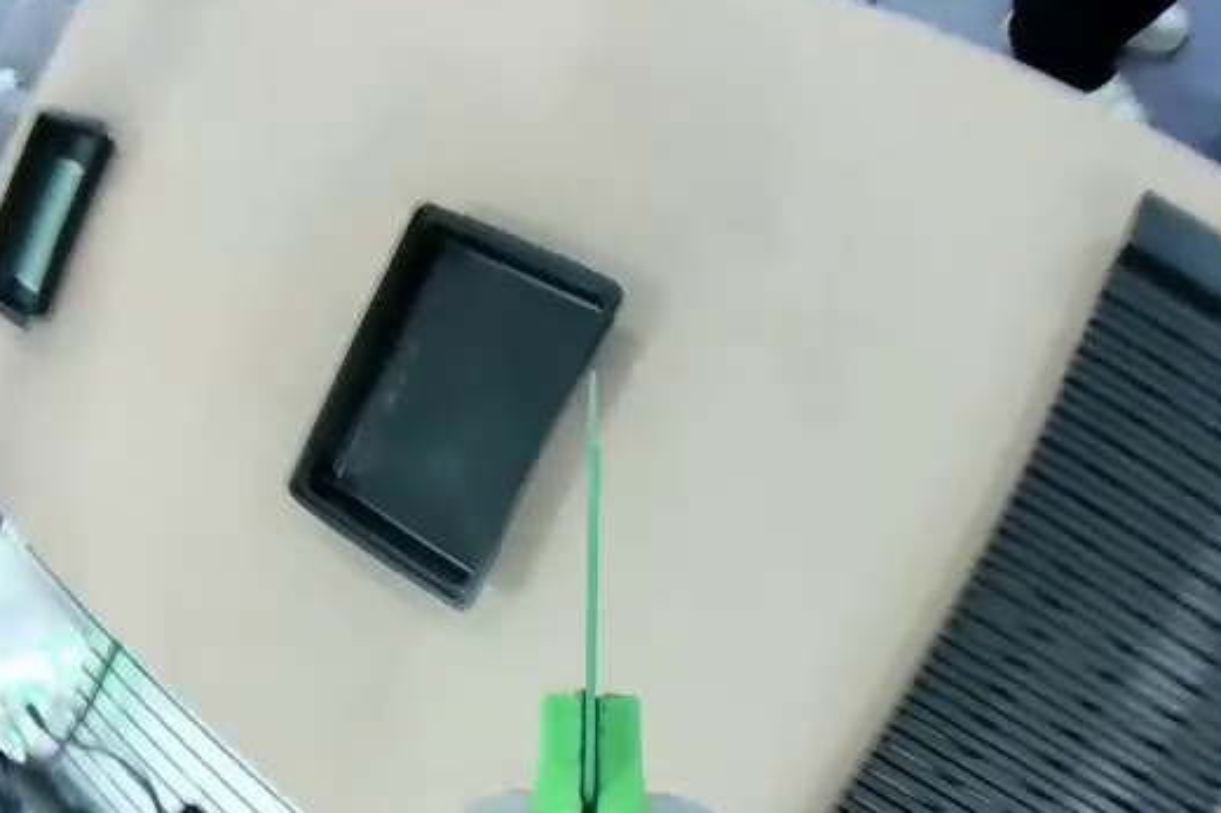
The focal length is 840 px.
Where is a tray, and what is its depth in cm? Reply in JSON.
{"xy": [479, 331], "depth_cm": 46.9}
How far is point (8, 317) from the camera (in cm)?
60.9
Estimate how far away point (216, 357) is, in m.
0.545
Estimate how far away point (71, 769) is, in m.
0.816
